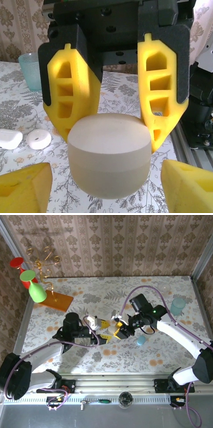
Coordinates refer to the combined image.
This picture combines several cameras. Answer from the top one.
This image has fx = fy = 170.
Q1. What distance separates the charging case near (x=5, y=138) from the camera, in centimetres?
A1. around 34.1 cm

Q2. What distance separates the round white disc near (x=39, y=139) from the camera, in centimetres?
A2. around 34.5 cm

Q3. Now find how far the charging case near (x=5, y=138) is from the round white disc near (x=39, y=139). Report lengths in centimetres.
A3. around 6.6 cm

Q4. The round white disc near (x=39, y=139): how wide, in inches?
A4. around 1.9 in

